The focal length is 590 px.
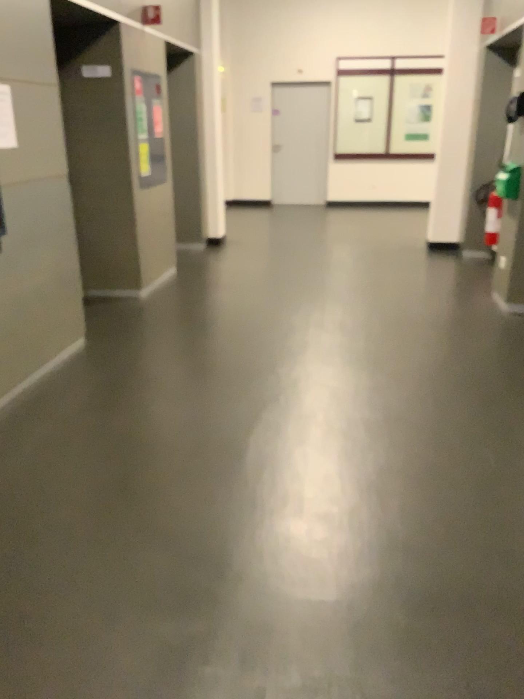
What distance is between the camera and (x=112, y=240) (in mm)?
4805

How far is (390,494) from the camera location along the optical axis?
2.35m

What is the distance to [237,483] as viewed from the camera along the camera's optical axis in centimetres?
242

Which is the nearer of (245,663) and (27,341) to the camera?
(245,663)

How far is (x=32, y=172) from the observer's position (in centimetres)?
311

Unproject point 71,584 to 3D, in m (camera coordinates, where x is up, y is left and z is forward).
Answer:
(-0.78, 0.61, 1.88)

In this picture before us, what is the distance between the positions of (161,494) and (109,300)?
2.83 m

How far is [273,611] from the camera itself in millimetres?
1778

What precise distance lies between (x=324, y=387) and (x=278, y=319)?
122 centimetres

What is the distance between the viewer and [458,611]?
1778 mm

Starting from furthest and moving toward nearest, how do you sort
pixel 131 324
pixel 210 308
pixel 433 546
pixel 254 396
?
pixel 210 308 > pixel 131 324 > pixel 254 396 > pixel 433 546

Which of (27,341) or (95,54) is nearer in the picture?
(27,341)

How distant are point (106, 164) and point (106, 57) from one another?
772 millimetres

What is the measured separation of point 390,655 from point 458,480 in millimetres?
977

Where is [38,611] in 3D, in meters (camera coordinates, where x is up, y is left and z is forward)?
(-0.82, 0.67, 1.78)

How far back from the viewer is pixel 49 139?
3225mm

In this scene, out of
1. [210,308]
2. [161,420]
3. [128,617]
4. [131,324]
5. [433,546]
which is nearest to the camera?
[128,617]

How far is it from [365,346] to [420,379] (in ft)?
1.85

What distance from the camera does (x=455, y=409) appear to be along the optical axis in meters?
3.04

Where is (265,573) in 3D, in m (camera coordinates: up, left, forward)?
(-0.76, -0.01, 1.93)

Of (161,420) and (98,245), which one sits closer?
(161,420)

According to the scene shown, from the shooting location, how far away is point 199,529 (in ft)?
7.02

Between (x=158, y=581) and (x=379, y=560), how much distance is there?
0.74 meters
